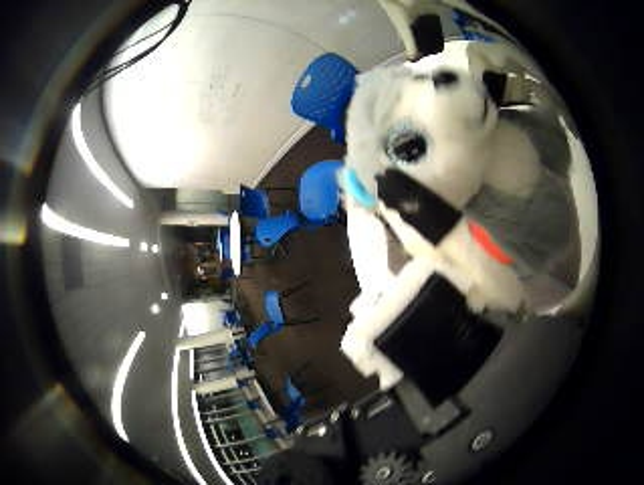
[INFO] depth to pixel (315, 146): 1.89 m
[INFO] closer: pixel (338, 140) or pixel (287, 253): pixel (338, 140)
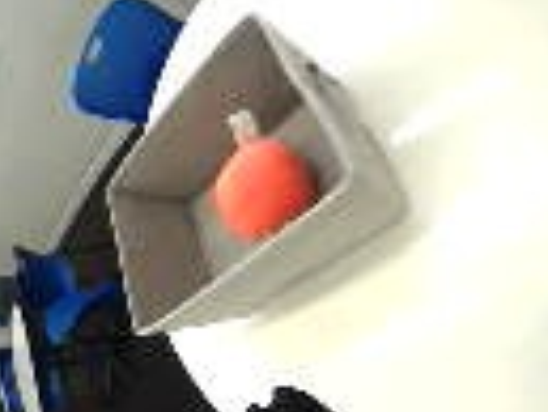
[INFO] depth to pixel (184, 78): 0.68 m
[INFO] closer: pixel (78, 129) or pixel (159, 44): pixel (159, 44)
